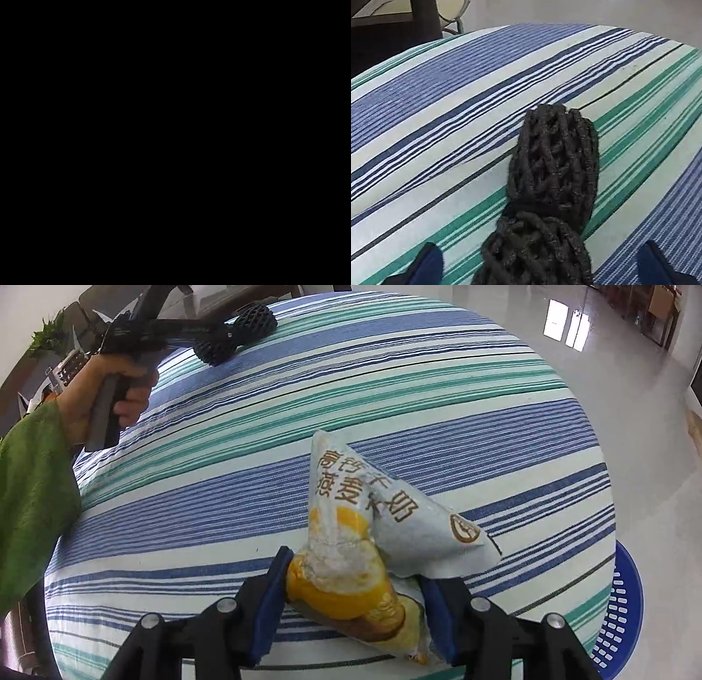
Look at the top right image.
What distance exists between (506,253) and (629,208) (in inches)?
3.26

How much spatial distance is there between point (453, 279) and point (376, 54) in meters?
0.683

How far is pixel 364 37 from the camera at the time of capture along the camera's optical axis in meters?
0.608

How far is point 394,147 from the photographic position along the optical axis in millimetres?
165

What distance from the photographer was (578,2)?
1.468 m

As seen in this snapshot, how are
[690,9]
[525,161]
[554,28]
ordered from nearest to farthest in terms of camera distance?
[525,161], [554,28], [690,9]

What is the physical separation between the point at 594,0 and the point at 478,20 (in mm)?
703

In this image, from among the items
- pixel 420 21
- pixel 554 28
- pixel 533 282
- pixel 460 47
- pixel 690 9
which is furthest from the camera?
pixel 690 9

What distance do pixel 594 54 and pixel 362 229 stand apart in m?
0.215

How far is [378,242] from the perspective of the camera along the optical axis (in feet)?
0.411

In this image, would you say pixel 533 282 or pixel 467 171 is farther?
pixel 467 171

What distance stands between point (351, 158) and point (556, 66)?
15.9 cm

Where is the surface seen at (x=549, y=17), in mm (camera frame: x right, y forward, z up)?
(102, 1297, 588)

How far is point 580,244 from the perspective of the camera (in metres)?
0.095

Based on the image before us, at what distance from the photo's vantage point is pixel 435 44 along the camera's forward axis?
242 millimetres

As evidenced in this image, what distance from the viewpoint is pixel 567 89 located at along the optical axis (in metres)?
0.205

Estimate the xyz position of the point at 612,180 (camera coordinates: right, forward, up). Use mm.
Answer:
(46, 156, -21)

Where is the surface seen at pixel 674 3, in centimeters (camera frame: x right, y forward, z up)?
(100.2, 170.5, 99.3)

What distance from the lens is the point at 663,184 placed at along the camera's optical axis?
156mm

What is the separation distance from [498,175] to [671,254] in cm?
9.9

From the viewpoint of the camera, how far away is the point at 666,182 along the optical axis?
15.7 cm

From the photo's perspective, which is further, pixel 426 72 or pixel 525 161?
pixel 426 72

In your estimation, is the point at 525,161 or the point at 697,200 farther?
the point at 697,200
